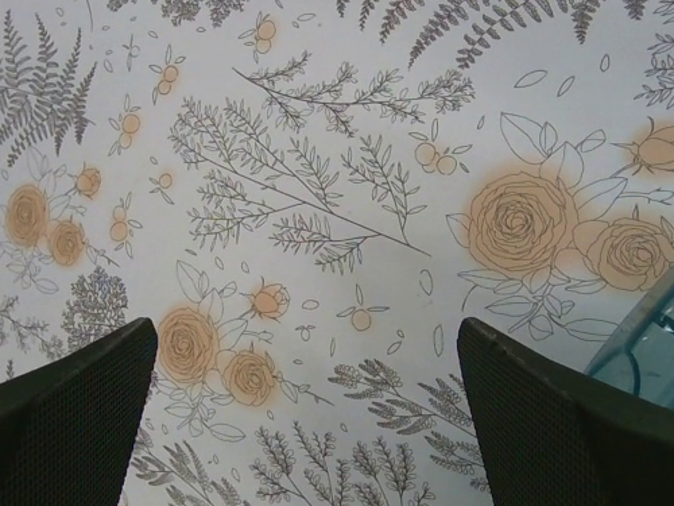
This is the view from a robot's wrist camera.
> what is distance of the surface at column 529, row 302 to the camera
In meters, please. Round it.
0.21 m or so.
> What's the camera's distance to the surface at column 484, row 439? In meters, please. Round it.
I'd say 0.13 m.
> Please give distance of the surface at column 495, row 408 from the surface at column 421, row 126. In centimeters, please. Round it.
Just about 14 cm.
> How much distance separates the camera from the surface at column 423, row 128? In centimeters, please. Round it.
It's roughly 23 cm from the lens.
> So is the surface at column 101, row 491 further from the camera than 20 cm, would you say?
no
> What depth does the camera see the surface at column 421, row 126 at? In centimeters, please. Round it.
23 cm, roughly.
